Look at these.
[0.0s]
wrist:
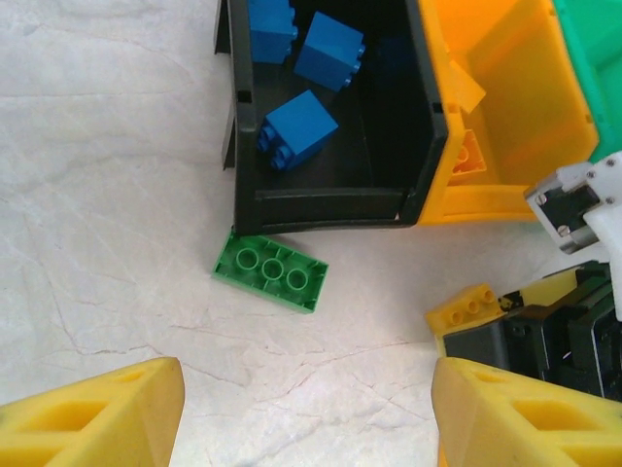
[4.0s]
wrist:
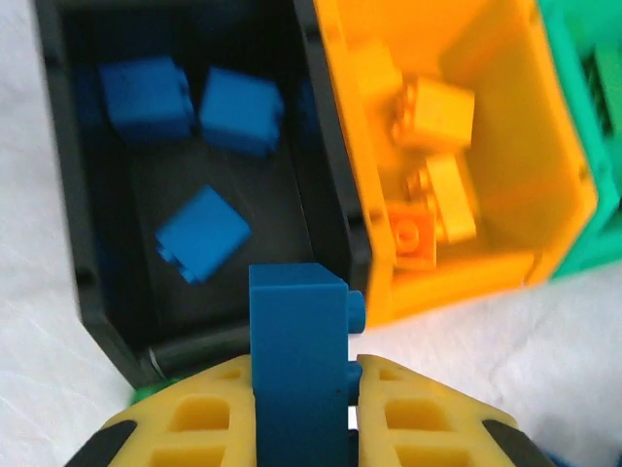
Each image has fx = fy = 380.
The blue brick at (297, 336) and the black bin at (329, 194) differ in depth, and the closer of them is the blue brick.
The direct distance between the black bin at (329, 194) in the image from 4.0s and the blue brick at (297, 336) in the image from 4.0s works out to 11.6 cm.
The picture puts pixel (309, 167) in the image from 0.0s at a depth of 27.2 cm.
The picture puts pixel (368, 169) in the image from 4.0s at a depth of 17.1 cm.
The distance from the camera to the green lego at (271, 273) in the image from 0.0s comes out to 23.1 cm.
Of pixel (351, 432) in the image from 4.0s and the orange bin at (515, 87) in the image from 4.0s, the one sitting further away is the orange bin at (515, 87) in the image from 4.0s.
